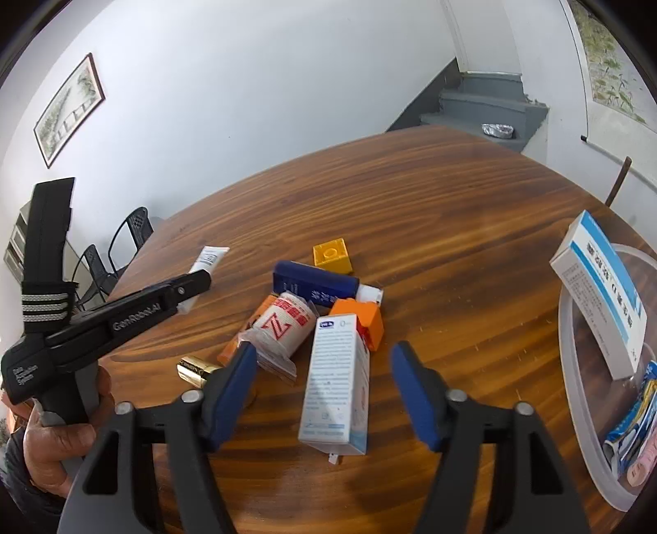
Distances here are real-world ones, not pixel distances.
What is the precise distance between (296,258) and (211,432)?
24.0cm

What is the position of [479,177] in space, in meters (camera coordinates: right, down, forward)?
(0.239, -0.160, 0.311)

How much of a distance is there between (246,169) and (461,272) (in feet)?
6.08

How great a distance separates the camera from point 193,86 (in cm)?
120.4

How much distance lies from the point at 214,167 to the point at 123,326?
1938mm

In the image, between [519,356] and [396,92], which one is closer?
[519,356]

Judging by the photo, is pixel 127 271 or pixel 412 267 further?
pixel 127 271

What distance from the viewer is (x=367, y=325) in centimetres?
15.3

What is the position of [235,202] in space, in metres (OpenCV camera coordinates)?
(-0.204, -0.182, 0.540)

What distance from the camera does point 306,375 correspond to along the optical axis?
17.5 cm

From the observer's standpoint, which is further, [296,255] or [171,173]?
[171,173]

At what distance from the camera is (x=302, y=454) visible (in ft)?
0.43

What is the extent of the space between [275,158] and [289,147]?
0.440 ft

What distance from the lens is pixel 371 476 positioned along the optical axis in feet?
0.36

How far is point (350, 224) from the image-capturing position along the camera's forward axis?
1.013 ft

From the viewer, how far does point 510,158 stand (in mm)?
335

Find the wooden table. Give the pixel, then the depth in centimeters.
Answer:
[472, 214], 25.1 centimeters

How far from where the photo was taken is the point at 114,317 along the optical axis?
0.287 feet
